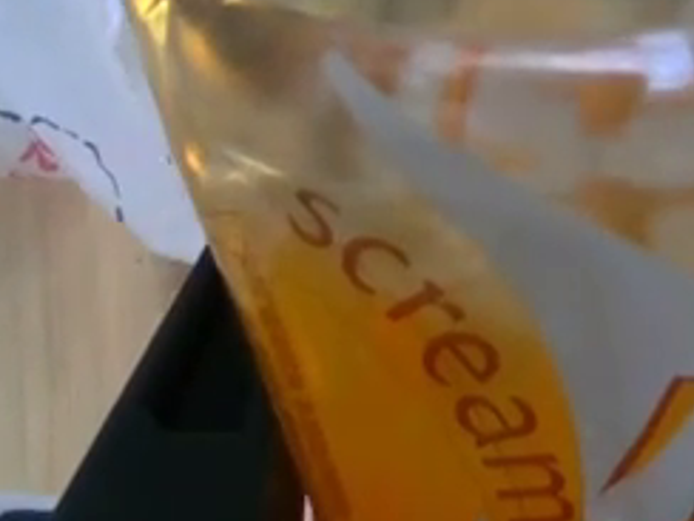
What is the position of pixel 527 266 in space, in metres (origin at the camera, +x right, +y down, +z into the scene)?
(0.013, 0.000, 0.068)

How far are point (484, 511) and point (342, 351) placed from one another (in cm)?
2.1

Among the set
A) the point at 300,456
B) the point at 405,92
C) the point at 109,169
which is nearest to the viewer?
the point at 405,92

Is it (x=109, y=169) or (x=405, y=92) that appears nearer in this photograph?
(x=405, y=92)

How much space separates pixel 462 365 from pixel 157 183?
0.23m

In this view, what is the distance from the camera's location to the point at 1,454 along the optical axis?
289 millimetres

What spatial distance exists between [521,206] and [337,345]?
0.77 inches

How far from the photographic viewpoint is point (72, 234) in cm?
37.5

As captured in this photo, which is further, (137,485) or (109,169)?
(109,169)

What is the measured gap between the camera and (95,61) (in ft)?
0.86

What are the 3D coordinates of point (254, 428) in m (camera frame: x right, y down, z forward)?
(-0.008, 0.015, 0.084)

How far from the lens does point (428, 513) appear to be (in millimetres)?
84

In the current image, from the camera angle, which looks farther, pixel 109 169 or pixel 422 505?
pixel 109 169

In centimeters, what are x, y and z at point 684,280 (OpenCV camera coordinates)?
(2.6, 0.2, 6.9)

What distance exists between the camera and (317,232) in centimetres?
7.0

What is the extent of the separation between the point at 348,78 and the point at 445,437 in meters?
0.03

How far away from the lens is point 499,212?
6.6cm

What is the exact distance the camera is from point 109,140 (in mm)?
277

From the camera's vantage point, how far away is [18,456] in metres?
0.30

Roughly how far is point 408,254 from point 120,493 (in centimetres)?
3.1

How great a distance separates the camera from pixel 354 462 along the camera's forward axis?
0.270ft

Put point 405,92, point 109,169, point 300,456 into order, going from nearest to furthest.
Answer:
point 405,92
point 300,456
point 109,169
